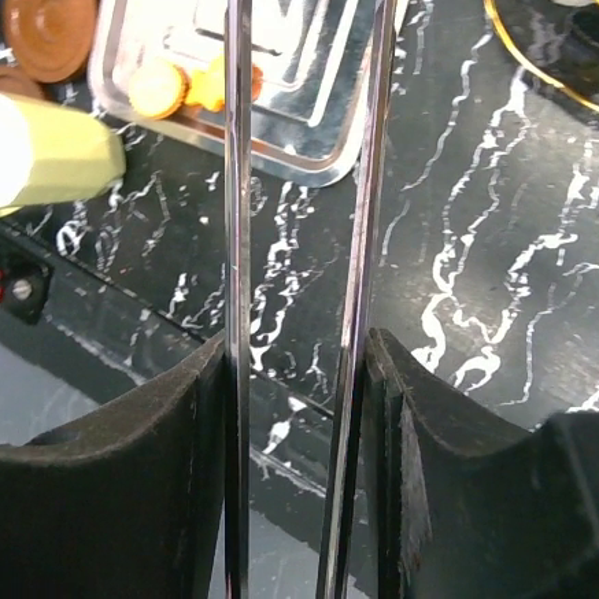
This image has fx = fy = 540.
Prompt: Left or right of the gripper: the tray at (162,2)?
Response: Left.

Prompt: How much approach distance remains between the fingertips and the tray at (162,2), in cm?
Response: 38 cm.

